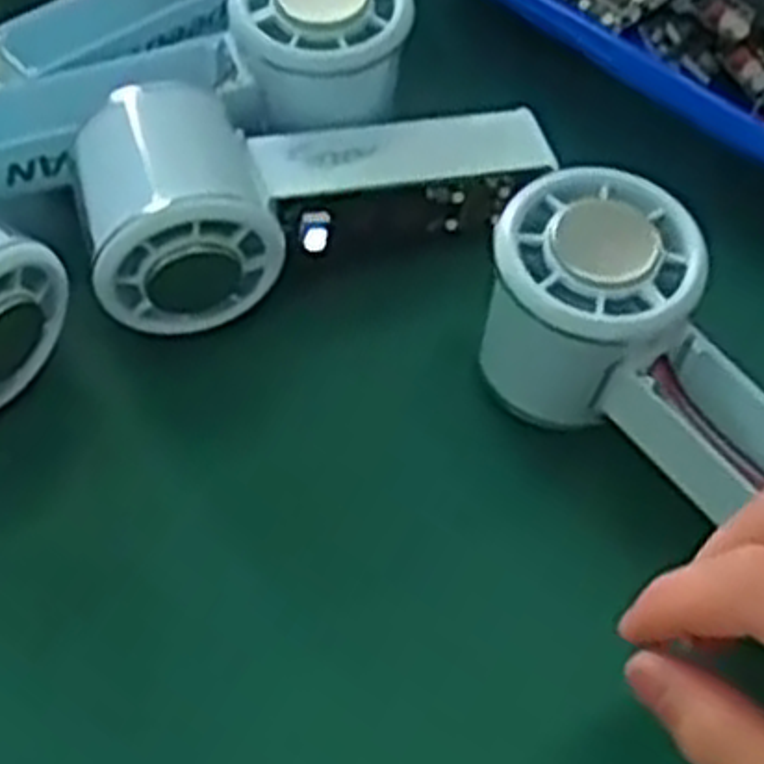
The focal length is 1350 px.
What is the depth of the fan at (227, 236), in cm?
42.2
